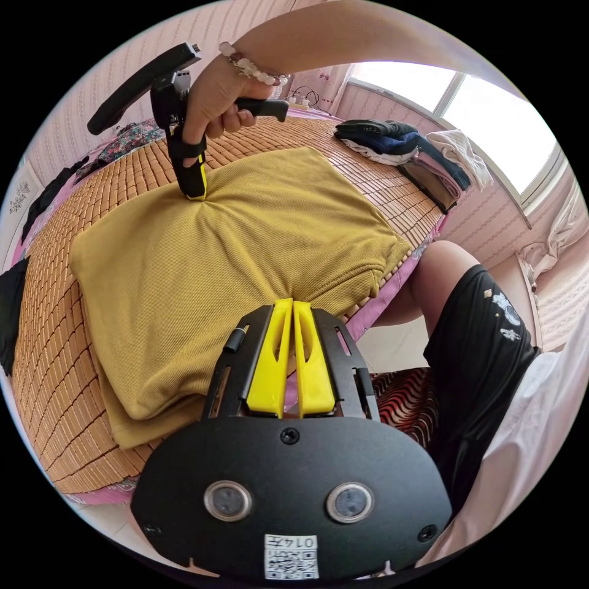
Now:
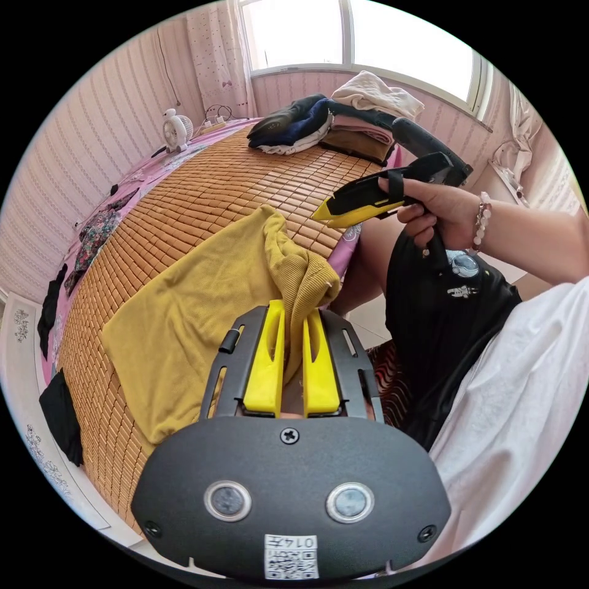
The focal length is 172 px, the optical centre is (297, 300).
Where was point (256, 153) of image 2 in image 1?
[338, 143]
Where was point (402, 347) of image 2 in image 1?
[441, 374]
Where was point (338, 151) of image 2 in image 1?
[413, 181]
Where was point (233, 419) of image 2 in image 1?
on the gripper
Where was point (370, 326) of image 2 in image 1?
[364, 353]
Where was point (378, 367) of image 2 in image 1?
[395, 392]
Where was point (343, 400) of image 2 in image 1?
on the gripper
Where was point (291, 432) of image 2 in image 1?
on the gripper
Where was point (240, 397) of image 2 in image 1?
on the gripper
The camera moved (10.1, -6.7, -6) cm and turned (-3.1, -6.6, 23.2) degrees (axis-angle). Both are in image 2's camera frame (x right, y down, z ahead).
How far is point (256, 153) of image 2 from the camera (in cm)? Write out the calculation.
In image 1: (338, 143)
Lens distortion: too large to triangulate
Estimated depth ≈ 43.7 cm
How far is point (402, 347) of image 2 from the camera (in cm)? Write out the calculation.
In image 1: (441, 374)
Lens distortion: too large to triangulate
Estimated depth ≈ 22.0 cm
